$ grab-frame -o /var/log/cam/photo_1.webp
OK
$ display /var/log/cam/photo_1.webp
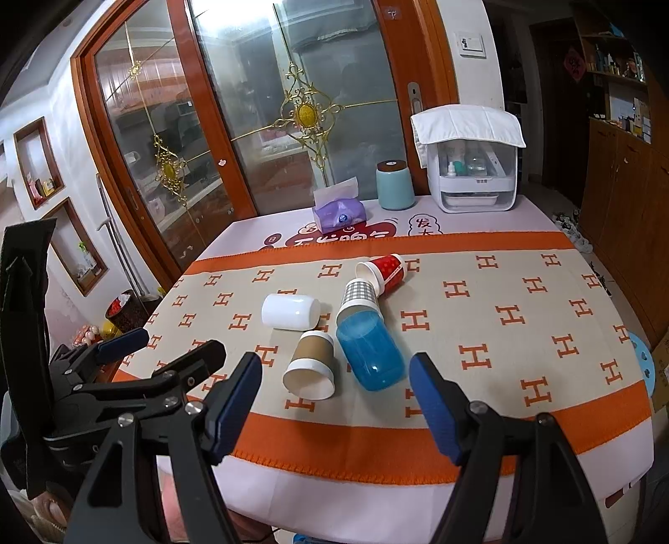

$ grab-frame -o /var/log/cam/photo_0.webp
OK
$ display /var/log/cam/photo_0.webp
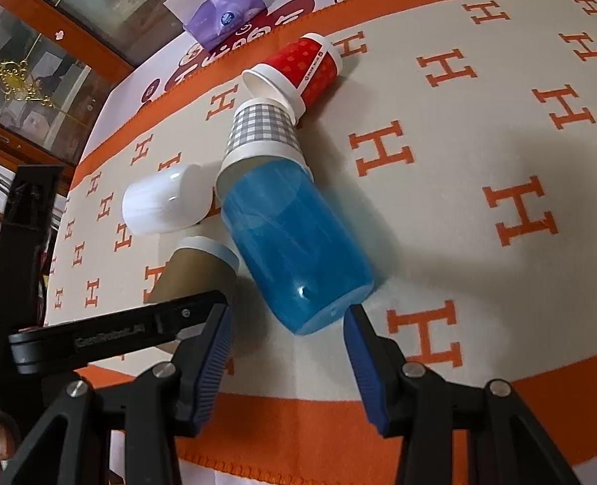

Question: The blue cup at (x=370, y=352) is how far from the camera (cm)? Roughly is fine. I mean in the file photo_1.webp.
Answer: 33 cm from the camera.

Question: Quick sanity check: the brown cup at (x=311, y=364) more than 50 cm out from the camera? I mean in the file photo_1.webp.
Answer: nope

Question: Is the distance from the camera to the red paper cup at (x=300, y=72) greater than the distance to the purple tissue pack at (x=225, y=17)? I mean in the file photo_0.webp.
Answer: nope

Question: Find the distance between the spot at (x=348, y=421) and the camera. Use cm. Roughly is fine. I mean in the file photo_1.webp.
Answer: Its depth is about 31 cm.

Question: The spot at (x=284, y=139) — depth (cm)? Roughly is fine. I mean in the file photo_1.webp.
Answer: I'd estimate 77 cm.

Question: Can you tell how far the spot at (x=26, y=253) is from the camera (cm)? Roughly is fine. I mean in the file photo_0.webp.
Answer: 10 cm or so.

